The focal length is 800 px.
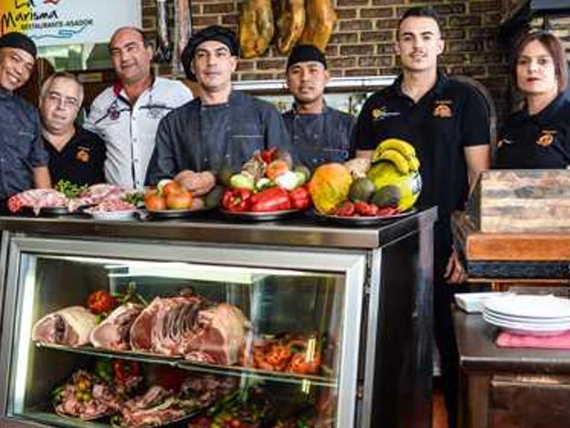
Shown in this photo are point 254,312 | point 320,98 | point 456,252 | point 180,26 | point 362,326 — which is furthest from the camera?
point 180,26

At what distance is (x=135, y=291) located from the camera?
2.61 meters

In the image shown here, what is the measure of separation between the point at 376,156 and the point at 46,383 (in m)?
1.31

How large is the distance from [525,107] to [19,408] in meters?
2.39

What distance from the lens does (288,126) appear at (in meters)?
3.96

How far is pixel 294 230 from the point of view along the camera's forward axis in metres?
2.09

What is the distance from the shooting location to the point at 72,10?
518 centimetres

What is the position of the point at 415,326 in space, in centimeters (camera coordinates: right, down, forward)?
(39, 34, 245)

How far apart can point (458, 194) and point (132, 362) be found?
1633 millimetres

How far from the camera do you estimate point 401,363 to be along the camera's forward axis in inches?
91.0

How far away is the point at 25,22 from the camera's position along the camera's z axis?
5.07 m

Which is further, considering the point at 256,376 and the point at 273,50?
the point at 273,50

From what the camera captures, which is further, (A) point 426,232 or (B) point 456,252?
(B) point 456,252

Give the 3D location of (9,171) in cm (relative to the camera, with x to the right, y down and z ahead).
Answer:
(-111, -17, 315)

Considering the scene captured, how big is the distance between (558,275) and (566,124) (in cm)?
135

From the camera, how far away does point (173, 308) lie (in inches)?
97.2

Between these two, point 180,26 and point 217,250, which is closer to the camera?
point 217,250

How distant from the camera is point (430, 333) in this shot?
2739mm

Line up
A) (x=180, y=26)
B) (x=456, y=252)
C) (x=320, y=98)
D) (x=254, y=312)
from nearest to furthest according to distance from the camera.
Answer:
1. (x=254, y=312)
2. (x=456, y=252)
3. (x=320, y=98)
4. (x=180, y=26)

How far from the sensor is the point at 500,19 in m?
5.25

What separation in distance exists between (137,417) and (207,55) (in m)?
1.44

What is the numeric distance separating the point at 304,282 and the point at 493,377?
32.4 inches

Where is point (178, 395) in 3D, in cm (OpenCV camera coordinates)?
(-34, 58, 257)
